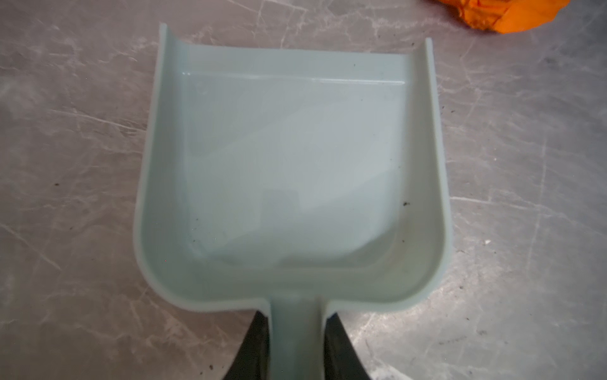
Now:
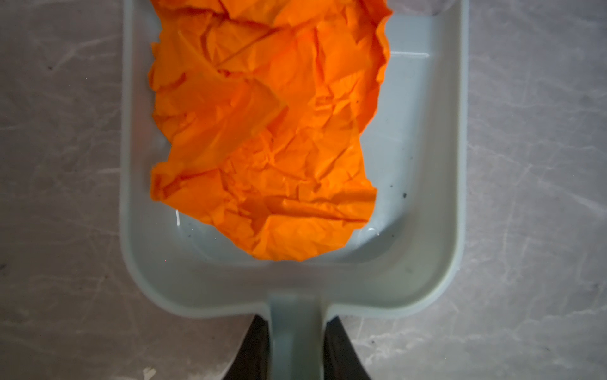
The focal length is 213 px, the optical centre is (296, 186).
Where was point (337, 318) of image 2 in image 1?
on the gripper
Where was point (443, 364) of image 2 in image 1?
out of view
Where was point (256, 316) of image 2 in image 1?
on the gripper
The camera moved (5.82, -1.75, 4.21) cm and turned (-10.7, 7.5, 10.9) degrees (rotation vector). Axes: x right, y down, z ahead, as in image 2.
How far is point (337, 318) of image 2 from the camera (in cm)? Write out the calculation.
Match in image 1: it moves with the camera, so can't triangulate
Depth by eye ≈ 8.2 cm
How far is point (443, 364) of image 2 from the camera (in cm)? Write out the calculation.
Match in image 1: out of view, so can't triangulate
Depth by eye ≈ 10.9 cm
